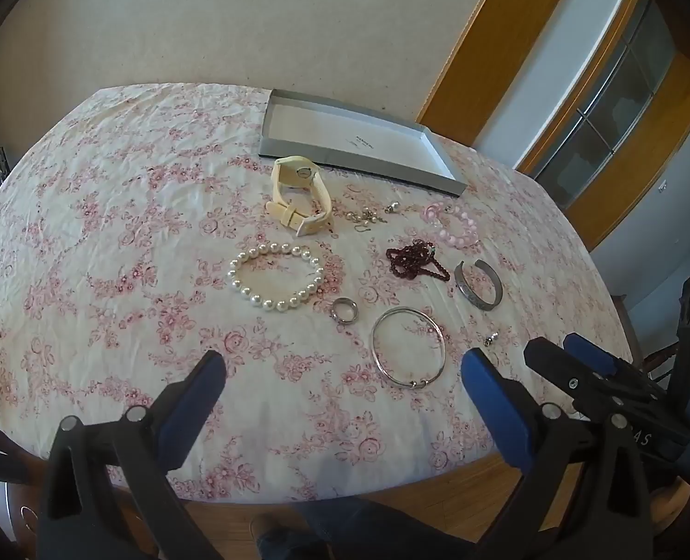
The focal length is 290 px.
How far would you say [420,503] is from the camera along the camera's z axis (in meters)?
0.71

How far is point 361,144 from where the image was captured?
0.39 meters

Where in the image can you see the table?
[92,250]

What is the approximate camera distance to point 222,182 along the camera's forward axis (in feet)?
0.85

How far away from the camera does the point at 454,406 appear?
20.4cm

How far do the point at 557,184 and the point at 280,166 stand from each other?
1566 millimetres

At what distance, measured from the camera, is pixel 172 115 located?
0.31 meters

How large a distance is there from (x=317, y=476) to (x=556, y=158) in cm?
155.6

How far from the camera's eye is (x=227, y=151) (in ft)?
0.96

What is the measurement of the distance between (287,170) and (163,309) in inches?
6.78

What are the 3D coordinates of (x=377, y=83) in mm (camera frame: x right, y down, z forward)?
(67, -400, 476)

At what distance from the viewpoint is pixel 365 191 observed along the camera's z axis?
32.6 cm

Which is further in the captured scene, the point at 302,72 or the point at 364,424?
the point at 302,72

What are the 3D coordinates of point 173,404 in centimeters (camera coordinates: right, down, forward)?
(-5.3, 3.9, 7.1)

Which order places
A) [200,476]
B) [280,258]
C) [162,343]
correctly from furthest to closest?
[280,258] → [162,343] → [200,476]

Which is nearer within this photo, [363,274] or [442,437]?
[442,437]

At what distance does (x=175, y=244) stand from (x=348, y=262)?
5.99 inches

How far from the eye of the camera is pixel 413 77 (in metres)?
0.47
